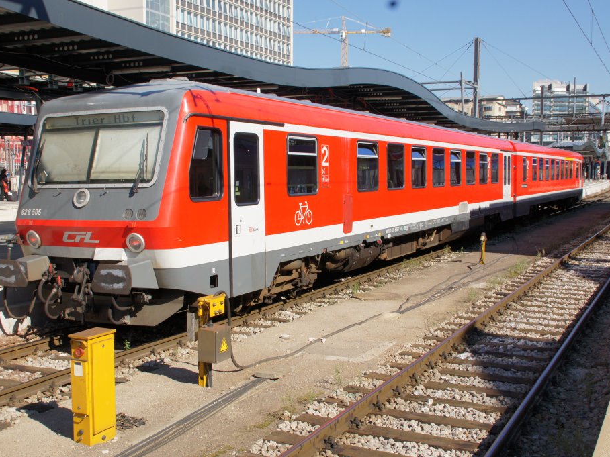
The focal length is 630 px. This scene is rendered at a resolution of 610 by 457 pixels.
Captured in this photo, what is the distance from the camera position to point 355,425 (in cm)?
550

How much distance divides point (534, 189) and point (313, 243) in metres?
16.2

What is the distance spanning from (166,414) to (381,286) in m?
6.93

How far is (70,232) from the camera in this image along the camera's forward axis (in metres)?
7.53

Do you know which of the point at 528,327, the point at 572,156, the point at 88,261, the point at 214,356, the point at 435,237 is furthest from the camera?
the point at 572,156

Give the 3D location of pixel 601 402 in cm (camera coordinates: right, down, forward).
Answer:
(291, 171, 626)

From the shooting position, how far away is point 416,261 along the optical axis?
14800mm

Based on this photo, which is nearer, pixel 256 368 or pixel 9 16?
pixel 256 368

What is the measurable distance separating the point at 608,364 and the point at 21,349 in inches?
274

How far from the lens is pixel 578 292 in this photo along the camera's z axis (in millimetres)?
11639

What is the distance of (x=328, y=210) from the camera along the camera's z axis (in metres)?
10.2

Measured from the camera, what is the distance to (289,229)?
9.17 metres

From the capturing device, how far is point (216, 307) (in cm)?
669

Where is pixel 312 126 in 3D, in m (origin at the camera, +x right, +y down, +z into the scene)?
(0.12, -1.57, 9.74)

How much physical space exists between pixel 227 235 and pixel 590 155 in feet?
259

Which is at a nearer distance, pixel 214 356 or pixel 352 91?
pixel 214 356

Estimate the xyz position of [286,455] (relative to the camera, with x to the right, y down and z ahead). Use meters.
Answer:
(-0.14, 1.69, 4.69)

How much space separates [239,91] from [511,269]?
27.0 ft

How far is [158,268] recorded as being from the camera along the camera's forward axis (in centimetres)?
708

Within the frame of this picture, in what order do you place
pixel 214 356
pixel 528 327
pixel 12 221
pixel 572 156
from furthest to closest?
pixel 572 156 > pixel 12 221 > pixel 528 327 > pixel 214 356

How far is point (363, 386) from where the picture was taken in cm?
648

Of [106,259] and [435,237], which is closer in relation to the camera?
[106,259]

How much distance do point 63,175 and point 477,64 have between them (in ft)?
87.0
